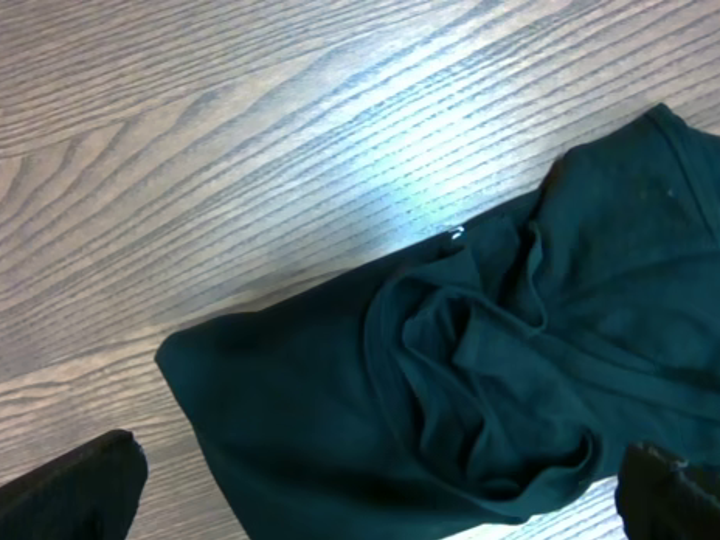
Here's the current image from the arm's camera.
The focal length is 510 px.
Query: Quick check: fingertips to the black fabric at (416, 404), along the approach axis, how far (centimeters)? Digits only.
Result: 14.0
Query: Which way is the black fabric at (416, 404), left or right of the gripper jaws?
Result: right
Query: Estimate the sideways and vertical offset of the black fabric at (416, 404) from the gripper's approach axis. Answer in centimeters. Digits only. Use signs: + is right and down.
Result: 1.9, 10.4
